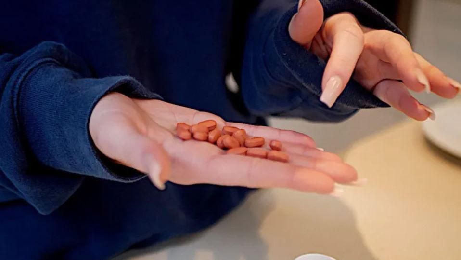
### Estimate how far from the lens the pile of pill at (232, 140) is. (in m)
0.435 m

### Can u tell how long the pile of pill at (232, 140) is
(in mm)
68 mm

